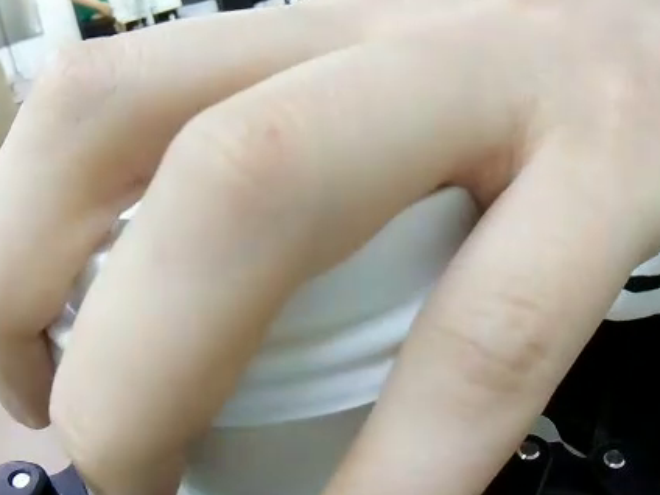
[request] Tell me the distance from the viewpoint to the spot at [489, 251]. Answer in mm.
[reply] About 69 mm.
[request] between the spot at [25, 430] and the spot at [70, 209] which is further from camera
[reply] The spot at [25, 430].
[request] is the spot at [260, 129] closer than 40 mm to the camera
[reply] Nope.
[request] Camera-to-spot at [115, 195] range (mm)?
[reply] About 80 mm.
[request] depth from camera for the spot at [525, 122]
Answer in mm.
[reply] About 73 mm.
[request] What is the Euclidean distance between the spot at [25, 430] and the spot at [525, 122] (mm)?
[reply] About 380 mm.
[request] What's the depth to the spot at [56, 260] (mm)?
[reply] About 78 mm.
